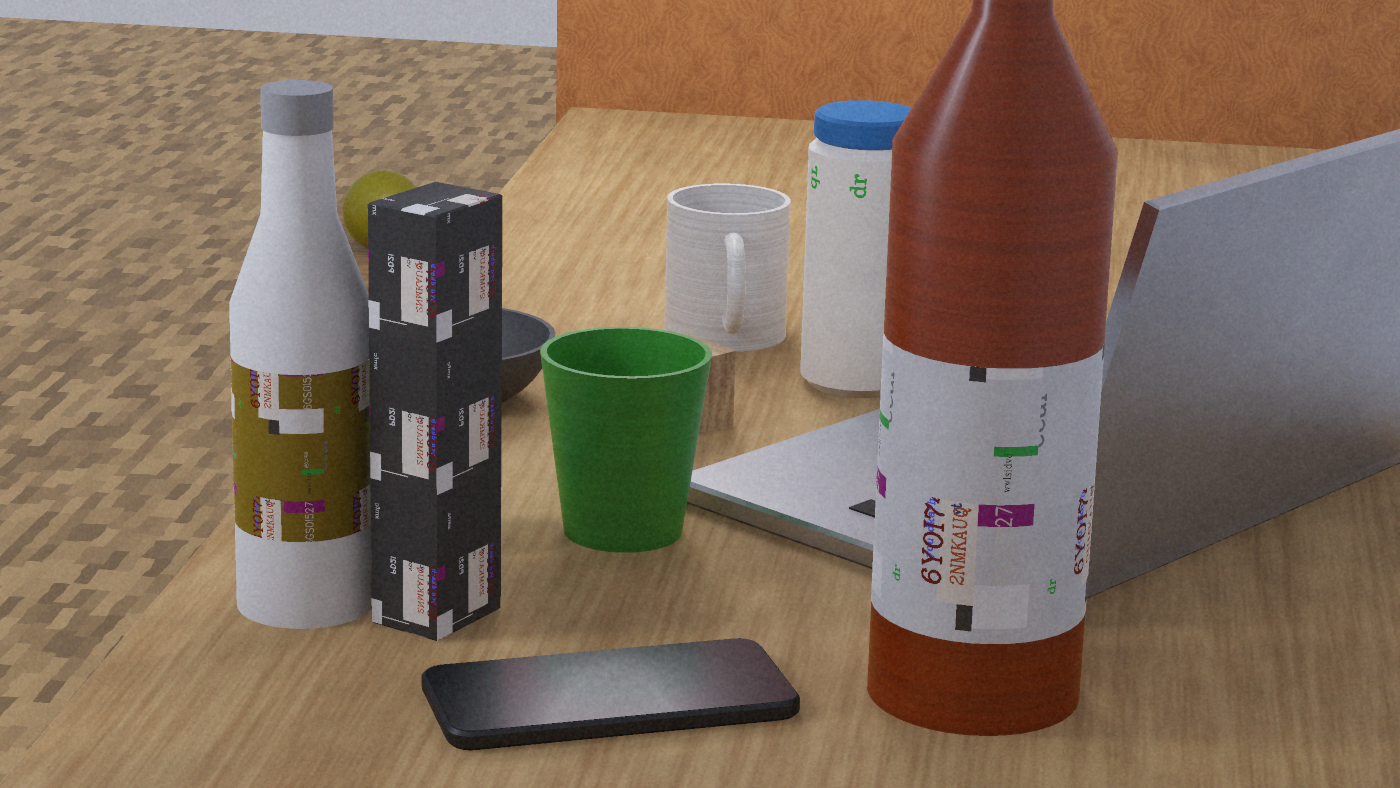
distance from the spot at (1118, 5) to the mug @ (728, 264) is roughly 0.65 metres
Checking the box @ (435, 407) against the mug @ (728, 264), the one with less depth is the box.
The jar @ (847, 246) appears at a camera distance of 1.57 metres.
